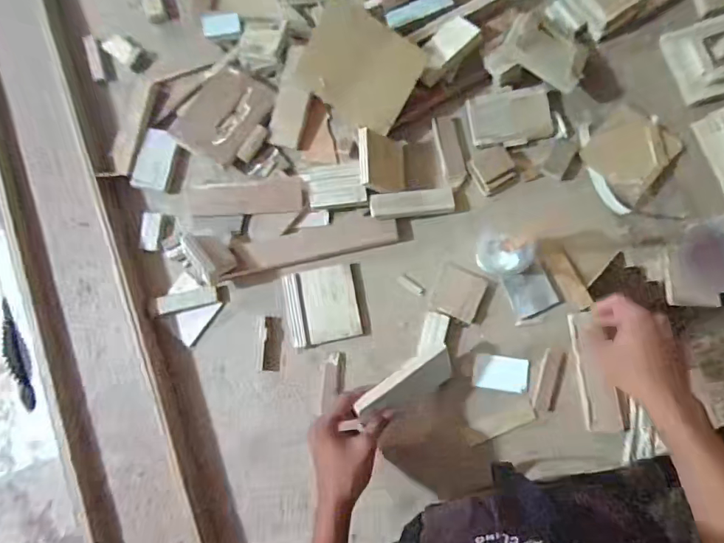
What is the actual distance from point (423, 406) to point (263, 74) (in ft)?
1.91

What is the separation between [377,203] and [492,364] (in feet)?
0.93

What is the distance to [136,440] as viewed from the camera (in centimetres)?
67.3

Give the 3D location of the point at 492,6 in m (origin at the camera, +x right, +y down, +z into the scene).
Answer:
(0.197, -0.399, 0.656)

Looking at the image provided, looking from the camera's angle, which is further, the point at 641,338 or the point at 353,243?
the point at 353,243

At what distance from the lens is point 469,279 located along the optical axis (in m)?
0.63

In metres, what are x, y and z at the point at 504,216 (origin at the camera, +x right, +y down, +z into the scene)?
(0.212, -0.081, 0.645)

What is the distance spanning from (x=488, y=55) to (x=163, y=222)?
0.56m

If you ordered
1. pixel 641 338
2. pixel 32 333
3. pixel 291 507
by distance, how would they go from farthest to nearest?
pixel 32 333, pixel 291 507, pixel 641 338

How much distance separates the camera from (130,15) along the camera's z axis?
31.17 inches

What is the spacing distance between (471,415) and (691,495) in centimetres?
27.4

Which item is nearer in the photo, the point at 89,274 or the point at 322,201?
the point at 322,201

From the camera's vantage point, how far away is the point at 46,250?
2.411ft

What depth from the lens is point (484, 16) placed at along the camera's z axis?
65.7 centimetres

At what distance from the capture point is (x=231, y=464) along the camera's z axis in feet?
2.17

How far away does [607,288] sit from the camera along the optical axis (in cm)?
61.1

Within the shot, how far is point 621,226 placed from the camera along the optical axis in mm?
630

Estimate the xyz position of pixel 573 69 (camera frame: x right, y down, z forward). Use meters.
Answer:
(0.307, -0.293, 0.626)

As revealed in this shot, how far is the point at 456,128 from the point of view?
2.212ft

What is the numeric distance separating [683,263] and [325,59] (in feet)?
1.91

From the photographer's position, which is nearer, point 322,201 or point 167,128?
point 322,201

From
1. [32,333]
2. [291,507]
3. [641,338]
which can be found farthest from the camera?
[32,333]

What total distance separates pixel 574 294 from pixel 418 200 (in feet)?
0.86
